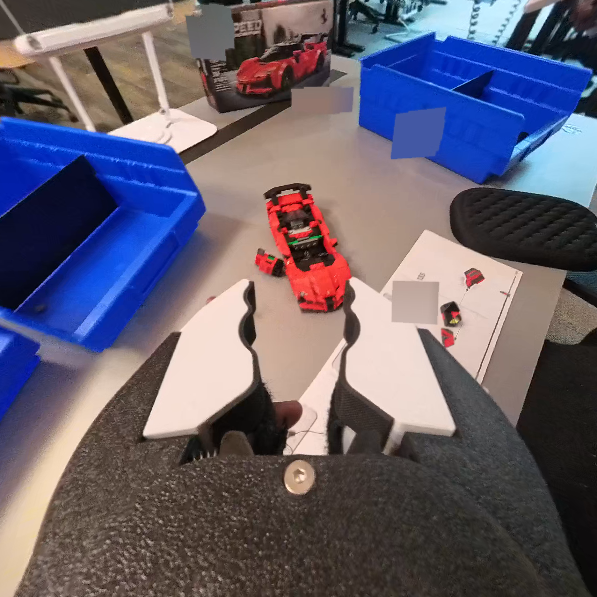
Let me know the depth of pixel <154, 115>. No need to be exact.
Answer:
Approx. 534 mm
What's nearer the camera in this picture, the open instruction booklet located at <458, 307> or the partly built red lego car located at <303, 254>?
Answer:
The open instruction booklet
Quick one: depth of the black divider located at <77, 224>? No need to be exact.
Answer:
Approx. 326 mm
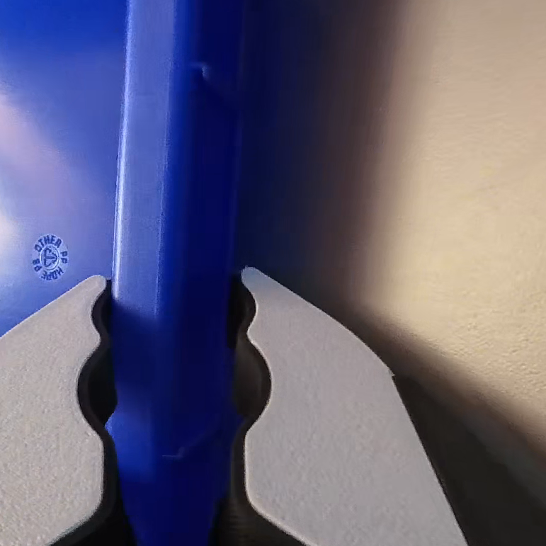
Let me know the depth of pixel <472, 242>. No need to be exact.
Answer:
Approx. 107 mm
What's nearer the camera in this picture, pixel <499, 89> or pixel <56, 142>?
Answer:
Pixel <499, 89>
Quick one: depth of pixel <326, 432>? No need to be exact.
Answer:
Approx. 85 mm
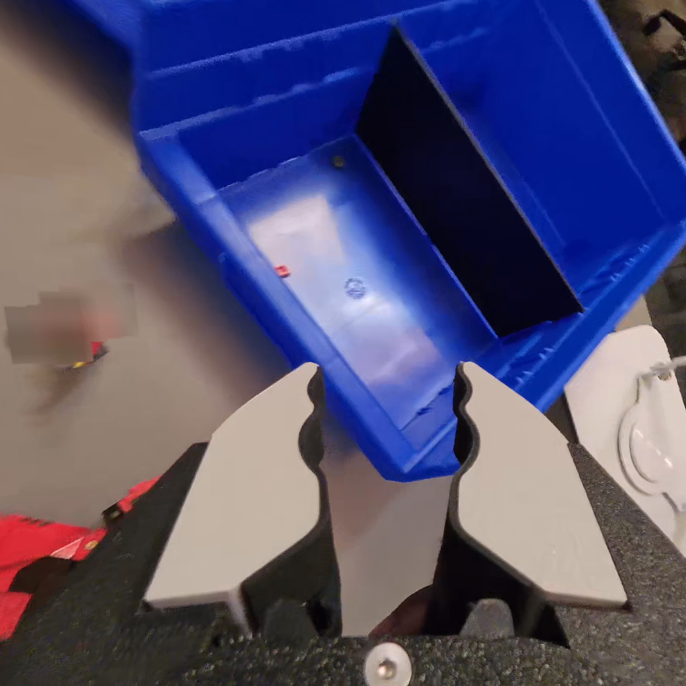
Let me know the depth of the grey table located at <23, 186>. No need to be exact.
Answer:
Approx. 233 mm
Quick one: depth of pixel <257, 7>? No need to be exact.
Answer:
Approx. 191 mm
